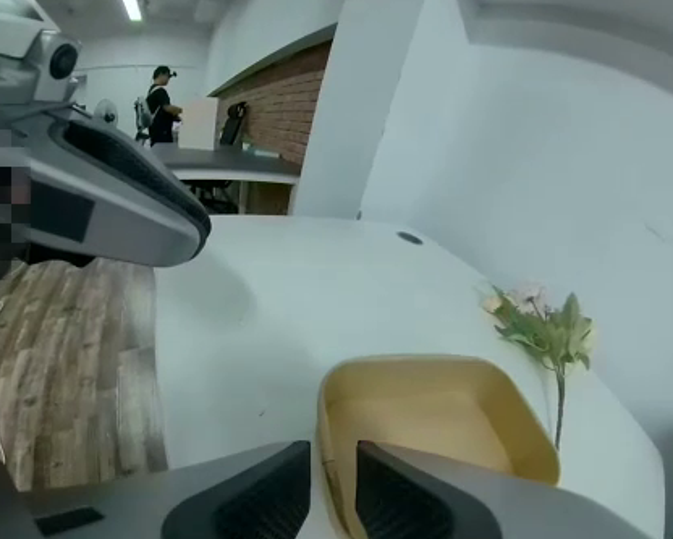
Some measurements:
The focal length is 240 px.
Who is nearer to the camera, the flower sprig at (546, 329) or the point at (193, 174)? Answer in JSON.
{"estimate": "flower sprig at (546, 329)"}
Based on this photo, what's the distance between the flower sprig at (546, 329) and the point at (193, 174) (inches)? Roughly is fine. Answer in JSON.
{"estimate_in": 50}
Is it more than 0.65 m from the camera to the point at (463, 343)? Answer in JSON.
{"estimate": false}
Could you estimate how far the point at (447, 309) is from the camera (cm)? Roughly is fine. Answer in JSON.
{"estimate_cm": 34}
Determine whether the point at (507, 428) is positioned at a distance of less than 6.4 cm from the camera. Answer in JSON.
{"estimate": false}
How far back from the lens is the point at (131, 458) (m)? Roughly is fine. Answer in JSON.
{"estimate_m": 0.52}
